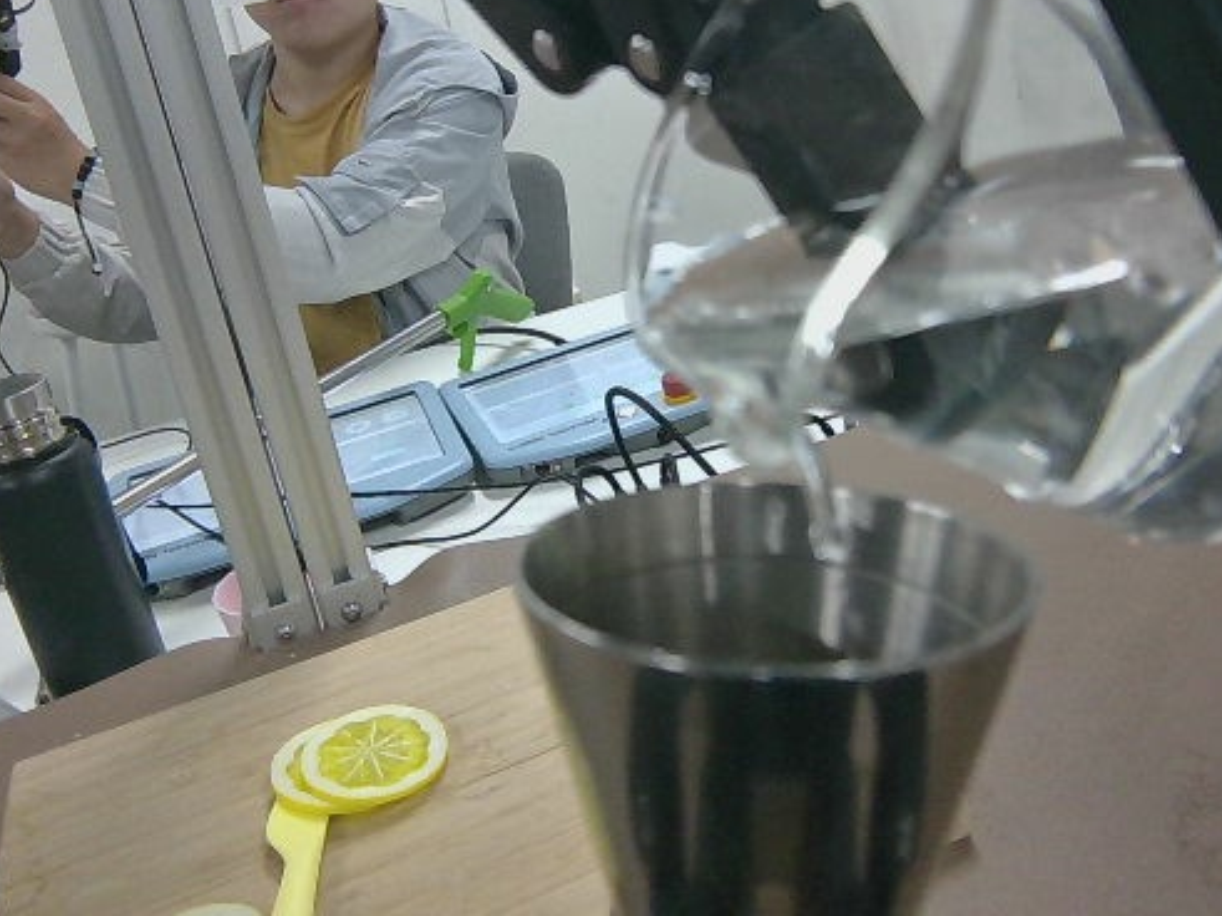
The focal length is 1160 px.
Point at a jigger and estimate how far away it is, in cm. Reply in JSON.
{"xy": [775, 710], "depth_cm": 13.2}
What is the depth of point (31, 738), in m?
0.547
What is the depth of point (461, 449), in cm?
95.3
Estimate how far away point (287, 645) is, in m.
0.574
